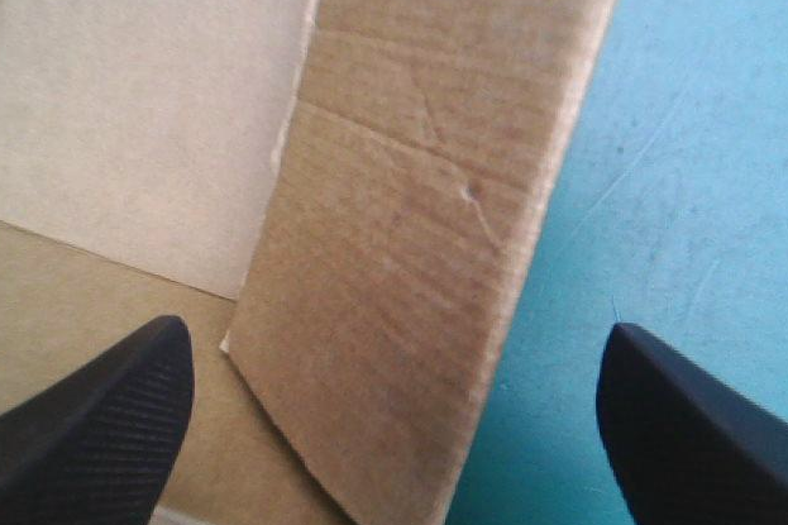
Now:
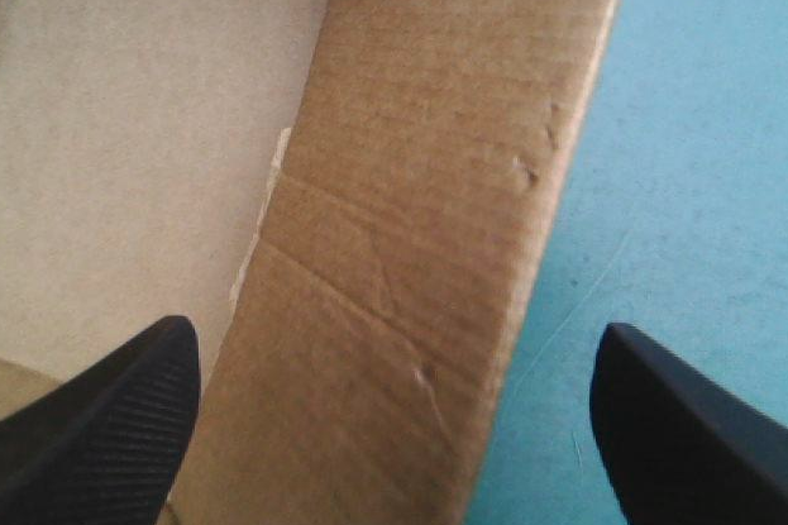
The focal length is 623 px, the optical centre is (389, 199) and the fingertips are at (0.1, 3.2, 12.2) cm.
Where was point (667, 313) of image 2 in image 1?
[717, 178]
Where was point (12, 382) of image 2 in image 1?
[62, 257]
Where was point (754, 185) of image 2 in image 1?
out of view
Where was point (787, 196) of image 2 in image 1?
out of view
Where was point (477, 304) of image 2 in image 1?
[526, 110]
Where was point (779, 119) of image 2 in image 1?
out of view
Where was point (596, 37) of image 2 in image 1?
out of view
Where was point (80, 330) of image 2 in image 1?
[122, 208]
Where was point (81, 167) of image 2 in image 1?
[107, 43]
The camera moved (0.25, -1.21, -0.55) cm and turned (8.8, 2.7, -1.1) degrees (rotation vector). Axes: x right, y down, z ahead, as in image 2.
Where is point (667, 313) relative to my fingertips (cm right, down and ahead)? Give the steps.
Same point in image 1: (717, 178)
Lens distortion: small
Without the rotation = (717, 178) rotated by (-8.8, -2.7, 1.1) degrees = (682, 279)
Disparity in y = 279 - 313 = -34 px
Pixels from centre = 279 - 199 = 80 px
Depth = (focal length * move down - pixels from centre * move ahead) / disparity = (623 * (-1.21) - 80 * (-0.55)) / (-34) = (-753.83 - (-44)) / (-34) = -709.83 / (-34) = 20.9 cm
Right of the camera = (x - centre x) * depth / focal length = (667 - 389) * 20.9 / 623 = 9.3 cm
Down from the camera = (y - centre y) * depth / focal length = (313 - 199) * 20.9 / 623 = 3.8 cm
Offset = (right, down, depth) - fingertips = (9.3, 3.8, 20.9) - (0.1, 3.2, 12.2) = (9.2, 0.6, 8.7) cm
Is that point where the fingertips would close? no
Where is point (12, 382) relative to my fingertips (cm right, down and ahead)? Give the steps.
Same point in image 1: (62, 257)
Lens distortion: small
Without the rotation = (62, 257) rotated by (-8.8, -2.7, 1.1) degrees = (12, 352)
Disparity in y = 352 - 382 = -30 px
Pixels from centre = 352 - 199 = 153 px
Depth = (focal length * move down - pixels from centre * move ahead) / disparity = (623 * (-1.21) - 153 * (-0.55)) / (-30) = (-753.83 - (-84.15)) / (-30) = -669.68 / (-30) = 22.3 cm
Right of the camera ≈ -13.3 cm
Down from the camera ≈ 6.5 cm
Offset = (right, down, depth) - fingertips = (-13.3, 6.5, 22.3) - (0.1, 3.2, 12.2) = (-13.4, 3.3, 10.1) cm
Is that point where the fingertips would close? no
